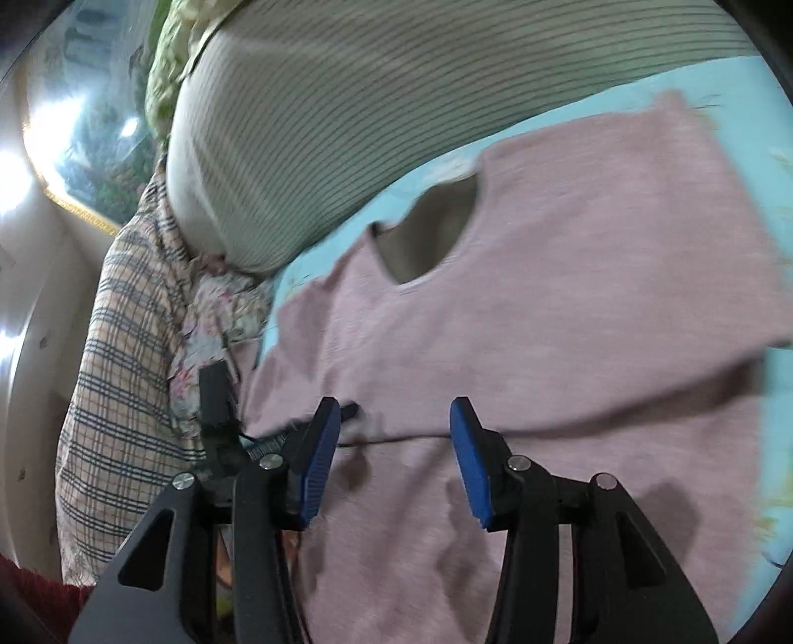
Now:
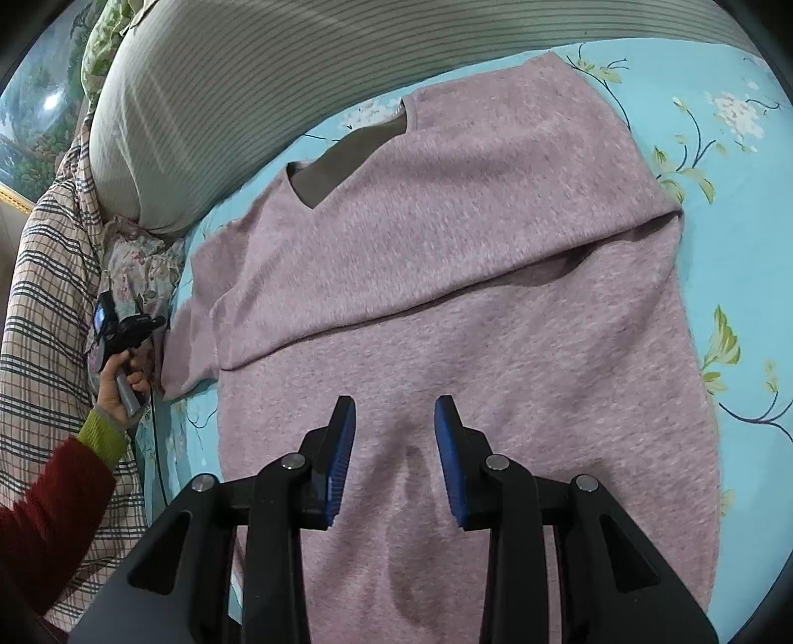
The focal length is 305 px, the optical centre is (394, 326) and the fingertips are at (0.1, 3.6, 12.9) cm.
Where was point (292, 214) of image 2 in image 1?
[374, 280]
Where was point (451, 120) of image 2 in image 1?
[530, 183]
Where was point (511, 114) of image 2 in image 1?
[600, 176]
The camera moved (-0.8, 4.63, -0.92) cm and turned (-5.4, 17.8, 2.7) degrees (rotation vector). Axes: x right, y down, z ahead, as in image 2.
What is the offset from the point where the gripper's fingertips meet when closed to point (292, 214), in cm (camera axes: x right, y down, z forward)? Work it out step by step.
In image 1: (374, 280)
Lens distortion: too large to triangulate
Depth by eye ≈ 30.3 cm
Right of the camera ≈ -11.1 cm
Down from the camera ≈ -12.1 cm
From the fingertips = (right, down, depth) - fingertips = (-11.1, -12.1, 30.3) - (0.1, 3.6, 12.9) = (-11.2, -15.7, 17.4) cm
If I closed now, would that point be between the fingertips? no
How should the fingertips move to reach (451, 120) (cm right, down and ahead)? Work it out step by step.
In image 1: (530, 183)
Lens distortion: too large to triangulate
Depth by eye ≈ 22.4 cm
Right of the camera ≈ 5.2 cm
Down from the camera ≈ -18.5 cm
From the fingertips = (right, down, depth) - fingertips = (5.2, -18.5, 22.4) - (0.1, 3.6, 12.9) = (5.1, -22.1, 9.5) cm
If I closed now, would that point be between the fingertips? no
